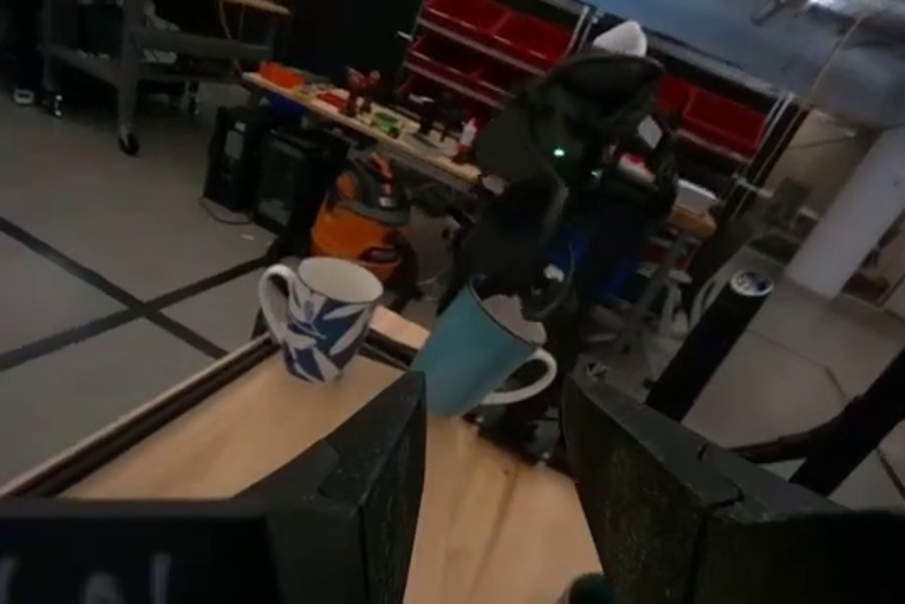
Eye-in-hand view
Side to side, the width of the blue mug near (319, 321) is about eleven centimetres.
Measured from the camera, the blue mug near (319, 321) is fifty centimetres away.
